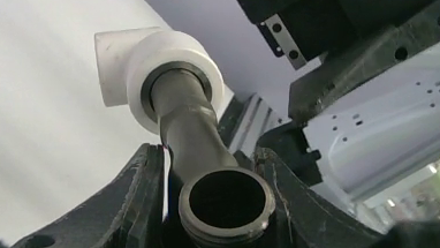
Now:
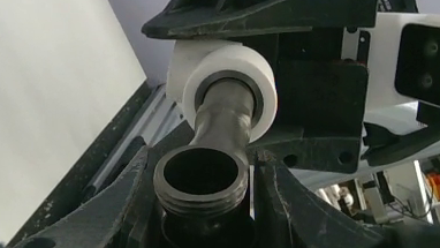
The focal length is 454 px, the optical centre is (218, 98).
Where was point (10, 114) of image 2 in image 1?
[109, 161]
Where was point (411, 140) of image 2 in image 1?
out of view
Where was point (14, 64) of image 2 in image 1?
[102, 116]
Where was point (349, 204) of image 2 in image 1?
out of view
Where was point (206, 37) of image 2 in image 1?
moved
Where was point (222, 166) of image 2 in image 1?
on the gripper
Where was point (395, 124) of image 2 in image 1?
out of view
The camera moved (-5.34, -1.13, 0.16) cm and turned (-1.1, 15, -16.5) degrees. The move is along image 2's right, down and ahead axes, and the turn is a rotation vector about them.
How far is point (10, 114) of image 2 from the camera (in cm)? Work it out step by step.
Same point in image 1: (109, 161)
Lens distortion: small
With the camera's turn undone = (109, 161) rotated by (1.1, -15, 16.5) degrees = (-41, 103)
Disparity in x = -41 − 10 = -51 px
Pixels from centre = -41 − 218 = -259 px
Depth = (focal length × move right − pixels from centre × move ahead) ÷ disparity = (454 × (-5.34) − (-259) × 0.16) ÷ (-51) = (-2424.36 − (-41.44)) ÷ (-51) = -2382.92 ÷ (-51) = 46.7 cm
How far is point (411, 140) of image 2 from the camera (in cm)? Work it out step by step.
Same point in image 1: out of view, so can't triangulate
Depth ≈ 55.7 cm
